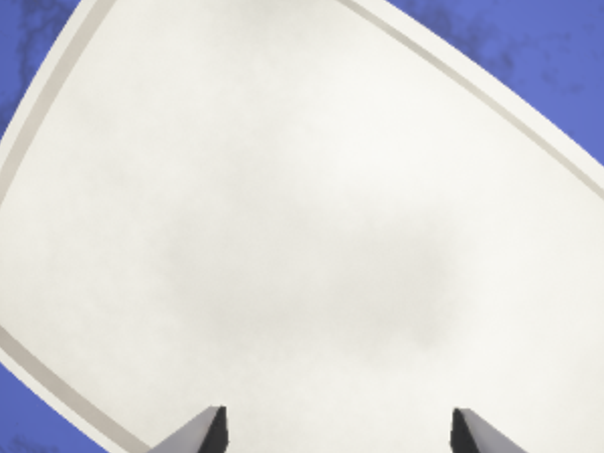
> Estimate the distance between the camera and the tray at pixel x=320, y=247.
18.5 centimeters
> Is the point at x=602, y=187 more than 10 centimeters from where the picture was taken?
yep
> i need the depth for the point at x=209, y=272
19.0 centimeters
